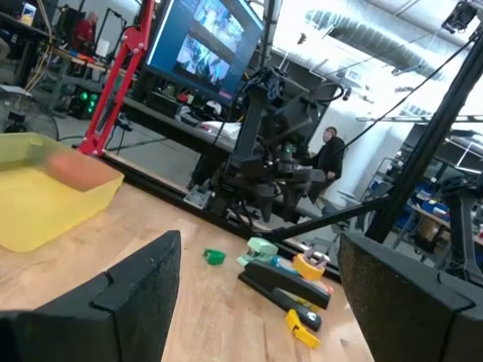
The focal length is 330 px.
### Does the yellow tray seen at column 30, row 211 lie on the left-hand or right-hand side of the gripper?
The answer is left.

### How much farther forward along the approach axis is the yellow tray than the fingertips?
Around 9.3 inches forward.

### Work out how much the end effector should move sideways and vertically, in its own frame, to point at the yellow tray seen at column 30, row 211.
Move the gripper 9.2 inches left and 3.9 inches down.

